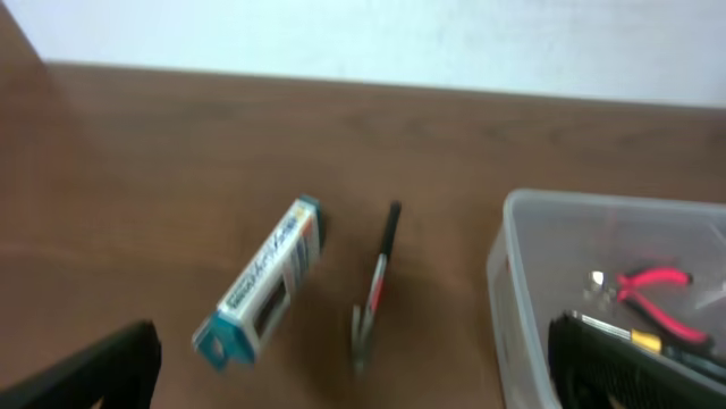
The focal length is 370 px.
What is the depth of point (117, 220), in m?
0.410
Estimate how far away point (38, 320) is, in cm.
33.5
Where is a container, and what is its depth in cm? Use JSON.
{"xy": [573, 234], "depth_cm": 34.5}
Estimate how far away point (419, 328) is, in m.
0.344
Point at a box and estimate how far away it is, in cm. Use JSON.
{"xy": [230, 336], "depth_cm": 26.8}
